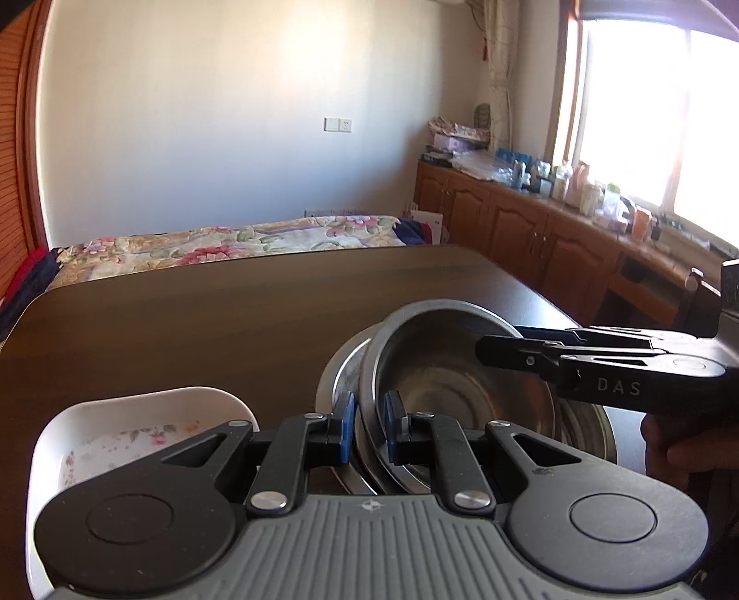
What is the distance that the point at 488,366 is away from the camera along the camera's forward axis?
0.196m

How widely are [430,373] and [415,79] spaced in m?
2.229

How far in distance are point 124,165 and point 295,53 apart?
1148 millimetres

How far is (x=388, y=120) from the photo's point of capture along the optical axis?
1877 mm

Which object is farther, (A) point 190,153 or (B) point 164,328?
(A) point 190,153

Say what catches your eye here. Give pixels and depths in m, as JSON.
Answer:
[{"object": "white floral dish", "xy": [139, 429], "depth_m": 0.164}, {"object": "steel bowl", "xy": [434, 369], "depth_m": 0.198}, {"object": "dark wooden table", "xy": [208, 323], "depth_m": 0.290}, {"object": "floral cover", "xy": [222, 245], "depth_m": 1.098}]

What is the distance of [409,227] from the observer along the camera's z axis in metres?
1.383

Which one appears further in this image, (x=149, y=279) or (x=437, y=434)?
(x=149, y=279)

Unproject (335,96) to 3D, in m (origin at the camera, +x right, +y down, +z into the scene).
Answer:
(-0.231, -1.306, 1.686)

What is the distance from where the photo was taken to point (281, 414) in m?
0.217

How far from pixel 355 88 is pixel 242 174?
32.93 inches

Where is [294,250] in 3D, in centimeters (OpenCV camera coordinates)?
(-27.1, -23.7, 112.3)

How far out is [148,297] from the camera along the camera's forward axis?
313 millimetres

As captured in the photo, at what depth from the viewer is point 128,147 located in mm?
1355

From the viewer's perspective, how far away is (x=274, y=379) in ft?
0.801

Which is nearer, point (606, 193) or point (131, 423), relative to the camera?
point (131, 423)

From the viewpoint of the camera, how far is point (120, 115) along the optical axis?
4.039 feet

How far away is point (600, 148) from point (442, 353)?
1894 millimetres
